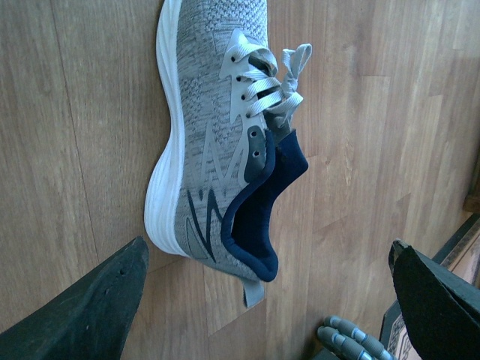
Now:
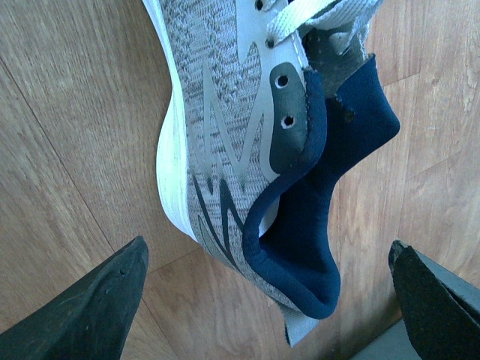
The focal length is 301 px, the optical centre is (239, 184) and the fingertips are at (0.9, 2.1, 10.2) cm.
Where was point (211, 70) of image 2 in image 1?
[212, 126]
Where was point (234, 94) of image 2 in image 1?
[225, 139]
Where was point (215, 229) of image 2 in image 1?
[200, 225]
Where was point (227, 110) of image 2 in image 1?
[220, 147]
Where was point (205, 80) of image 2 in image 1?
[207, 131]
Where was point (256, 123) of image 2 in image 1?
[238, 154]
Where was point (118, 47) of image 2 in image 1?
[141, 107]
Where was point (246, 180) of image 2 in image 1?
[227, 188]
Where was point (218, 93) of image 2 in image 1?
[215, 138]
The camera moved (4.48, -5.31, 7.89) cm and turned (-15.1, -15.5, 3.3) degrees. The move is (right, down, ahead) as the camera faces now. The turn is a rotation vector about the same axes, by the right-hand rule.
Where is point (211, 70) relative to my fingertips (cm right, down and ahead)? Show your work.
Same point in image 1: (212, 126)
Lens distortion: small
With the camera's turn undone = (212, 126) rotated by (15.1, 15.5, -3.3) degrees = (290, 35)
Shift in x = 290 - 211 = 79 px
Pixels from centre = 290 - 239 = 51 px
Depth = (focal length · move right - pixels from centre · move ahead) / shift = (301 · 4.48 - 51 · 7.89) / 79 = (1348.48 - 402.39) / 79 = 946.09 / 79 = 12.0 cm
Right of the camera = (x - centre x) · depth / focal length = (211 - 239) · 12.0 / 301 = -1.1 cm
Down from the camera = (y - centre y) · depth / focal length = (70 - 184) · 12.0 / 301 = -4.5 cm
From the fingertips = (right, down, depth) - fingertips = (-1.1, -4.5, 12.0) - (0.9, 2.1, 10.2) = (-2.0, -6.6, 1.8) cm
Is that point where the fingertips would close? no
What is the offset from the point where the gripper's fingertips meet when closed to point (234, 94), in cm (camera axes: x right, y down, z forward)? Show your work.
Same point in image 1: (225, 139)
Lens distortion: small
With the camera's turn undone = (225, 139) rotated by (15.1, 15.5, -3.3) degrees = (305, 48)
Shift in x = 305 - 234 = 71 px
Pixels from centre = 305 - 239 = 66 px
Depth = (focal length · move right - pixels from centre · move ahead) / shift = (301 · 4.48 - 66 · 7.89) / 71 = (1348.48 - 520.74) / 71 = 827.74 / 71 = 11.7 cm
Right of the camera = (x - centre x) · depth / focal length = (234 - 239) · 11.7 / 301 = -0.2 cm
Down from the camera = (y - centre y) · depth / focal length = (94 - 184) · 11.7 / 301 = -3.5 cm
From the fingertips = (right, down, depth) - fingertips = (-0.2, -3.5, 11.7) - (0.9, 2.1, 10.2) = (-1.1, -5.6, 1.5) cm
Is that point where the fingertips would close? no
